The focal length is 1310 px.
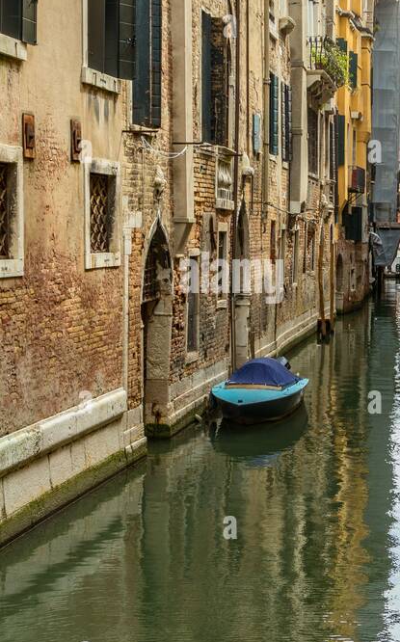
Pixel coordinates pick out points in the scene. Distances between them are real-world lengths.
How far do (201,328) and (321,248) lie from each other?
51.1 ft

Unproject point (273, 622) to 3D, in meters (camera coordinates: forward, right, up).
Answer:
(9.60, 0.54, -2.22)

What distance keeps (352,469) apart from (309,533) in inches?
136

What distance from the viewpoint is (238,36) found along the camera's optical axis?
21.4 metres

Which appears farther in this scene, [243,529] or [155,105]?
[155,105]

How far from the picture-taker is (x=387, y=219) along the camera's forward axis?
59.9 m

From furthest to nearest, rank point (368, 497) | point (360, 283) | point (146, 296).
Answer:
point (360, 283), point (146, 296), point (368, 497)

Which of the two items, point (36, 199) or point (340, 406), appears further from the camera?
point (340, 406)

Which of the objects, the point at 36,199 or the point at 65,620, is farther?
the point at 36,199

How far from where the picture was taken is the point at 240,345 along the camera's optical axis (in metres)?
22.8

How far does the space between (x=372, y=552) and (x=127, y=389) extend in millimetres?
4429

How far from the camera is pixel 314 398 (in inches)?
884

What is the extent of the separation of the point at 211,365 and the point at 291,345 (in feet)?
34.1

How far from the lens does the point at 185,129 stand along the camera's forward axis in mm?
17076

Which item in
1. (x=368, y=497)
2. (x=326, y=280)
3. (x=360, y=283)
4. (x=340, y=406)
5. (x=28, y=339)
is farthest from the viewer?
(x=360, y=283)

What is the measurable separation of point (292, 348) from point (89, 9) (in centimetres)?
1746

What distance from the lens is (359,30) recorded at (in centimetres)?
4748

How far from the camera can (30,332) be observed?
1172cm

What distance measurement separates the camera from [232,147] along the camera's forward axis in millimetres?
21138

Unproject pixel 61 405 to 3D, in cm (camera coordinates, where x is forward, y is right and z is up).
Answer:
(1269, -134, -82)

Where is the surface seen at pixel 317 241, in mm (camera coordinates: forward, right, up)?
(36341, 3277, 2216)

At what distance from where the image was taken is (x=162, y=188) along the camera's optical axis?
656 inches

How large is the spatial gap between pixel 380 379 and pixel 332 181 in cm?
1587
